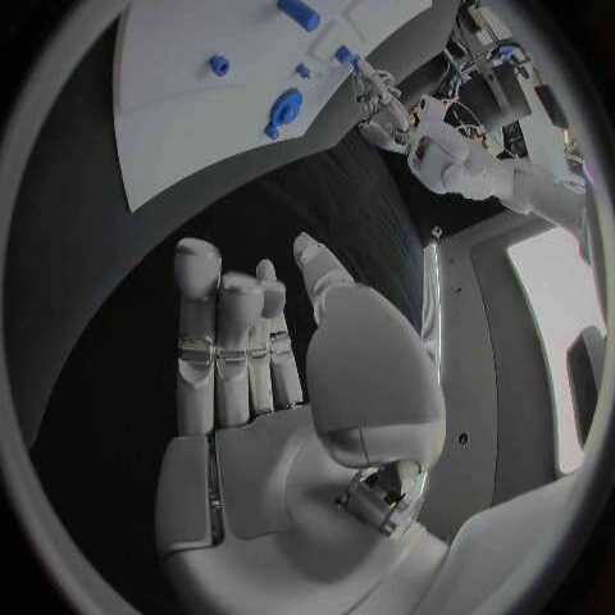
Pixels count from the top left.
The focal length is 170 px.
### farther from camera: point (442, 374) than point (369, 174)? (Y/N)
N

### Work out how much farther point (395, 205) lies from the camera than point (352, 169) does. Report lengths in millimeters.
~441 mm

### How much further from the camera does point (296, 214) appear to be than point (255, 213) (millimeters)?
~123 mm

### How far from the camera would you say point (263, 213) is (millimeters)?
~717 mm

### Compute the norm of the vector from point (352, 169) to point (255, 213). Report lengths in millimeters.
~1042 mm

